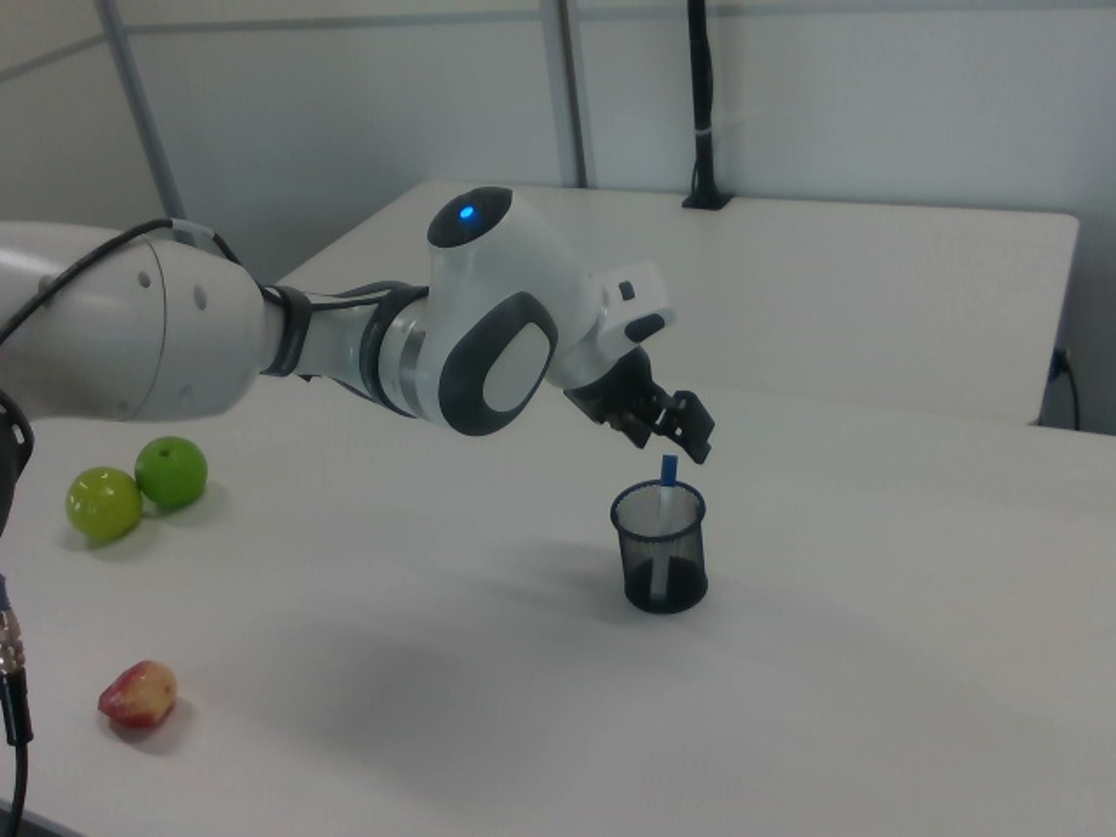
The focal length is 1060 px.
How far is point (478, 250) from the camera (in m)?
0.750
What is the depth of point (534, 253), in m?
0.773
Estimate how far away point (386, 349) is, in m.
0.792
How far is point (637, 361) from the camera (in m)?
0.895
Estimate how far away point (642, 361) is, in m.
0.904
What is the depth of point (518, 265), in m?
0.768
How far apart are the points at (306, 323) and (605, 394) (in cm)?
25.7
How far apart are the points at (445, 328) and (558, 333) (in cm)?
10.3
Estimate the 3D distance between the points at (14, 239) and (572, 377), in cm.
43.3
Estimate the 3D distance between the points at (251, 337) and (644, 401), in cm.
39.0
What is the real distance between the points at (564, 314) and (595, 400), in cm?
10.8
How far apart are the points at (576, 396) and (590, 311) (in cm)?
9.7
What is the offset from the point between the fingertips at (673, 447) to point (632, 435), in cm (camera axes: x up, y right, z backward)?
1.2, -4.0, -0.5
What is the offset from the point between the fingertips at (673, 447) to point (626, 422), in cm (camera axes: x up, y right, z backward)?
2.3, -4.5, 0.3
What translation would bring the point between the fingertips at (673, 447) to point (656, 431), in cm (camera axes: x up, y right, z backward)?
1.6, -2.4, 7.2
